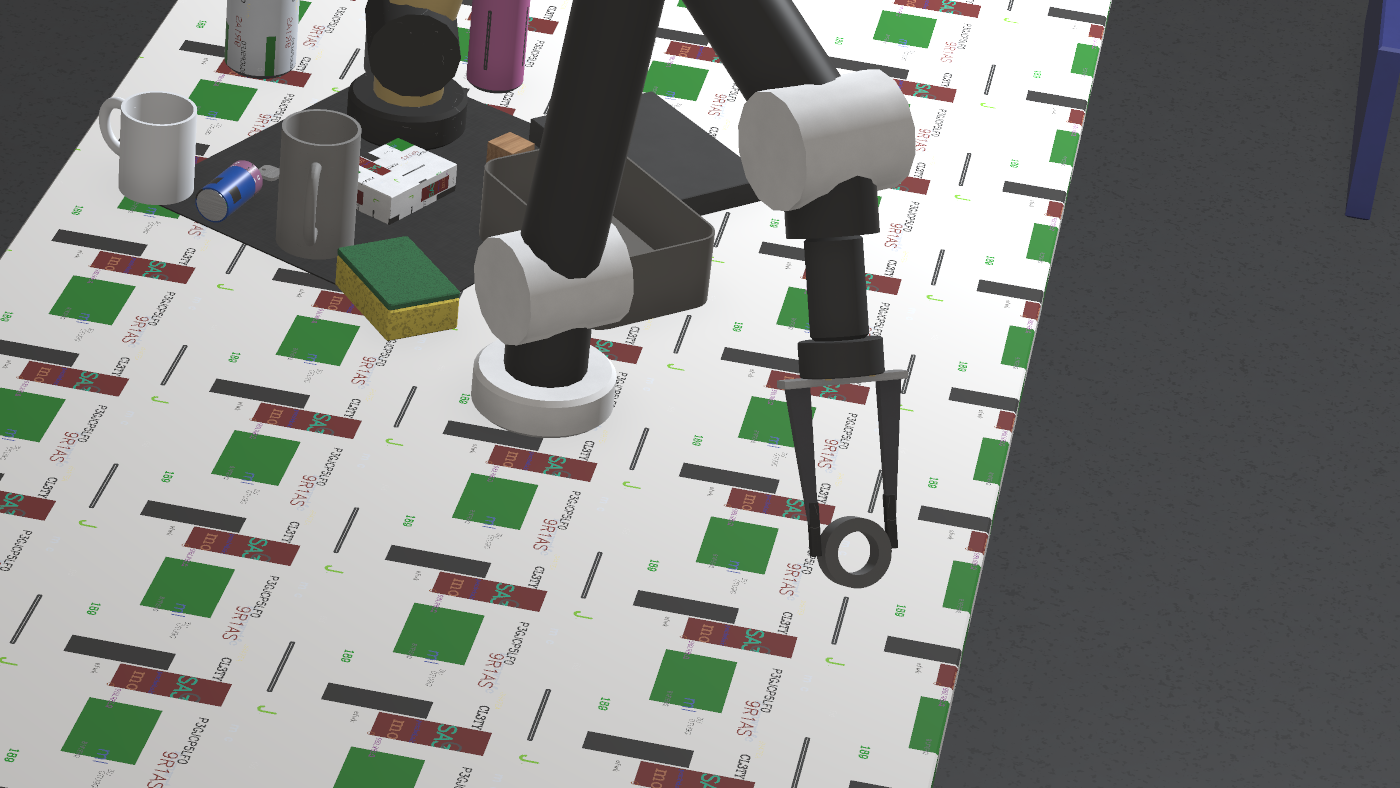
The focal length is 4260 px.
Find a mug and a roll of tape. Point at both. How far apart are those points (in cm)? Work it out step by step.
Mug: at (318, 183), depth ≈ 358.4 cm
Roll of tape: at (874, 562), depth ≈ 313.0 cm
Gap in the image plane ≈ 54.0 cm
Depth gap = 358.4 − 313.0 = 45.4 cm
Distance = √(gap in the image plane² + depth gap²) = √(54.0² + 45.4²) = 70.5 cm
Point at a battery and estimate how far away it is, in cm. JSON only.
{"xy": [228, 191], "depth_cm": 367.5}
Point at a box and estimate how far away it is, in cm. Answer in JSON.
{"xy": [401, 180], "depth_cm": 372.6}
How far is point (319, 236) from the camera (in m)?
3.636
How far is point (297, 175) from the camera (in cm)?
361.0
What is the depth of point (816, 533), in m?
3.116
